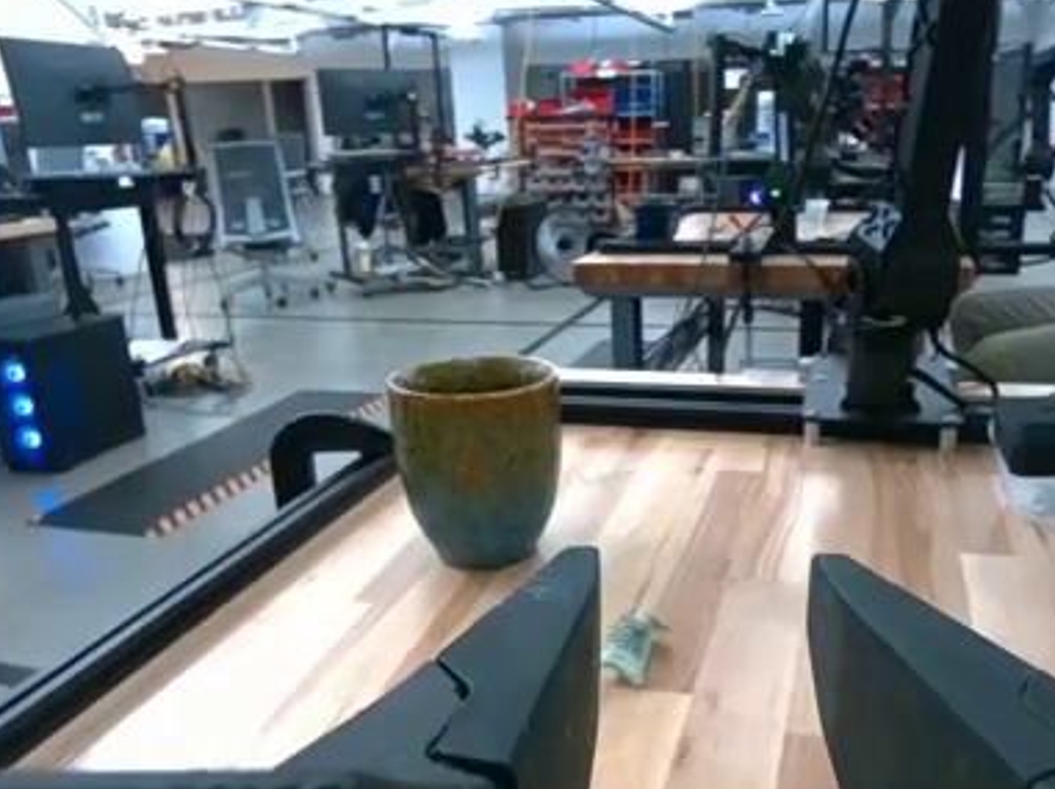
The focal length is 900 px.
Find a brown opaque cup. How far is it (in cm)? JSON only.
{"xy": [472, 405], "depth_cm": 49.7}
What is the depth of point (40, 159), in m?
3.37
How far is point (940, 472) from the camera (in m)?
0.67
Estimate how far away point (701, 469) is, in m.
0.70
